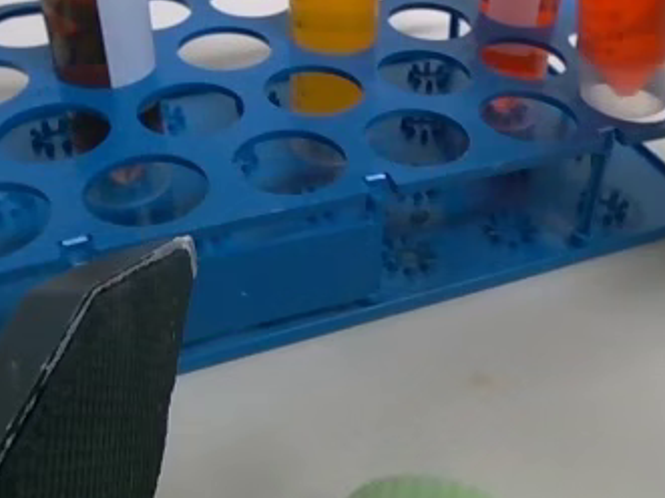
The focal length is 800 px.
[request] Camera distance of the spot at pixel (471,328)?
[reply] About 21.7 centimeters.
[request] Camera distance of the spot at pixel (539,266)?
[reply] About 23.3 centimeters.
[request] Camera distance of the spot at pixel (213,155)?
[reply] About 20.2 centimeters.
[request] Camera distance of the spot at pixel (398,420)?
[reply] About 19.3 centimeters.
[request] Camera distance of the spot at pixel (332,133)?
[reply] About 21.2 centimeters.
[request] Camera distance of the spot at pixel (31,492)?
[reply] About 6.5 centimeters.
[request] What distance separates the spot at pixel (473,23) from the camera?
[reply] Roughly 26.8 centimeters from the viewpoint.
